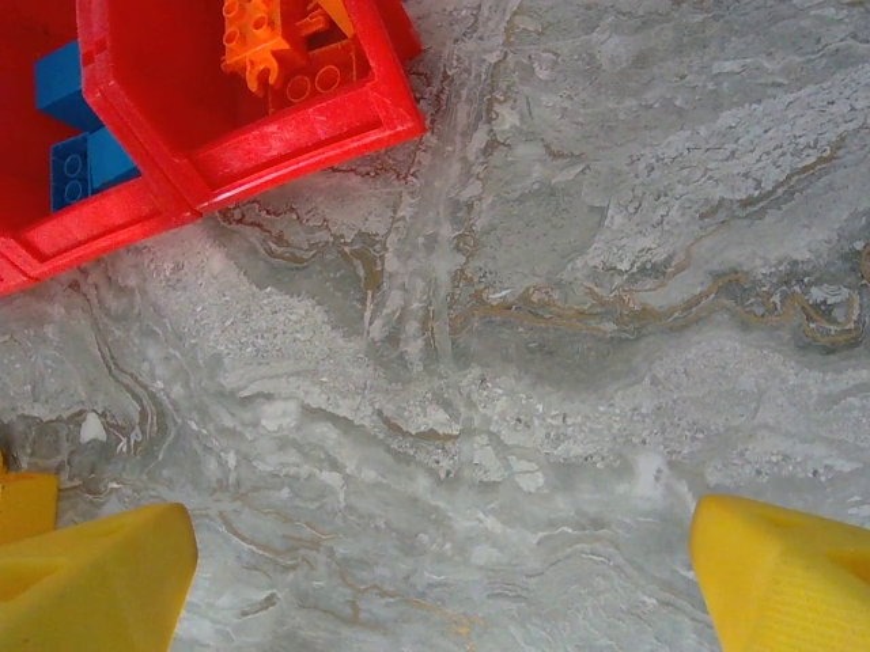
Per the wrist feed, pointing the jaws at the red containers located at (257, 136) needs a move up.
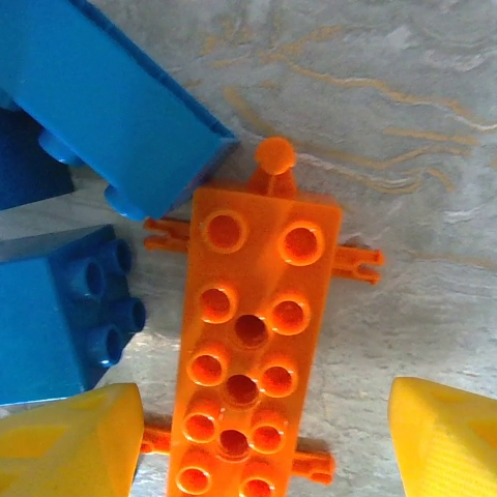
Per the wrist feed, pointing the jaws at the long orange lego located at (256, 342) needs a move up.
